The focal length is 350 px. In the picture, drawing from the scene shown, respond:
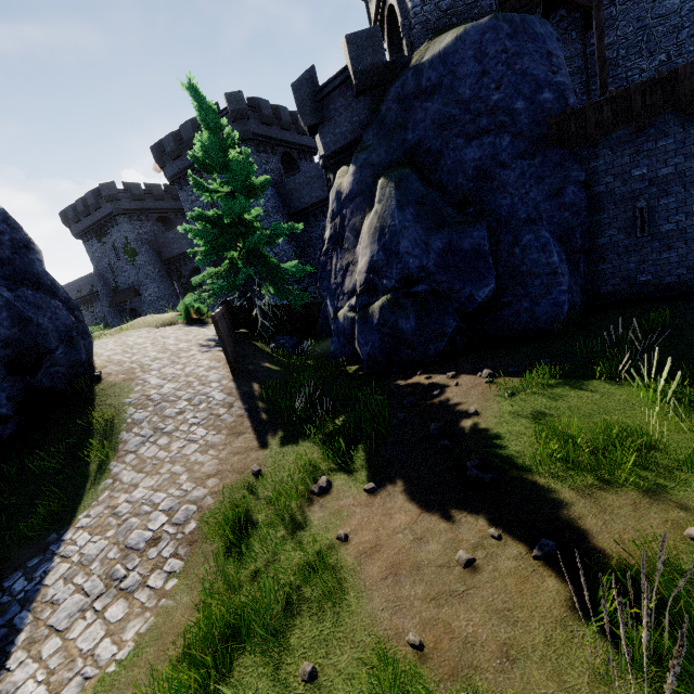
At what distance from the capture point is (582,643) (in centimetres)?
304

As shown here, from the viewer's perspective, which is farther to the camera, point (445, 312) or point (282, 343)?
point (282, 343)

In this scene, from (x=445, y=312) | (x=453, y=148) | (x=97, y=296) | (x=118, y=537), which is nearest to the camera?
(x=118, y=537)

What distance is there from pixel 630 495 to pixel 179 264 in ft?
147

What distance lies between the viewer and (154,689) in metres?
3.35

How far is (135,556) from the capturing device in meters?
5.40

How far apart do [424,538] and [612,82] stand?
19223 mm

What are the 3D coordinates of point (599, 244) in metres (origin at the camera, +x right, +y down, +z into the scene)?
(7.74, -3.14, 10.65)

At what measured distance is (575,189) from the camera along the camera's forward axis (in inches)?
400

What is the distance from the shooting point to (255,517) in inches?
226

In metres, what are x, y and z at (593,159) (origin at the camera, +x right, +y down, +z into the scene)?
(7.14, -5.42, 10.05)

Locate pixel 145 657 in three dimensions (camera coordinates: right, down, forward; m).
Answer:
(-2.31, 3.56, 3.98)

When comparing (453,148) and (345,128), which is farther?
(345,128)

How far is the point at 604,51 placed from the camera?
11.6 metres

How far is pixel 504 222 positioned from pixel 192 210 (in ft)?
102

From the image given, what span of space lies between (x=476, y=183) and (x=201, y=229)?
33.0 feet

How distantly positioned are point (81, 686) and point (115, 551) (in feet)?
6.42

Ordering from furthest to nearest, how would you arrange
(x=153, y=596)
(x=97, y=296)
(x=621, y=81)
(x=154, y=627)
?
(x=97, y=296) → (x=621, y=81) → (x=153, y=596) → (x=154, y=627)

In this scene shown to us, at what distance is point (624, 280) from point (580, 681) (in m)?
11.3

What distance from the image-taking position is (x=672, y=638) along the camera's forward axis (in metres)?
2.65

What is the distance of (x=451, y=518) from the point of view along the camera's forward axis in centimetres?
473

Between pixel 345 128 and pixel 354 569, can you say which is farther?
pixel 345 128

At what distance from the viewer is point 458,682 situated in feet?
9.89
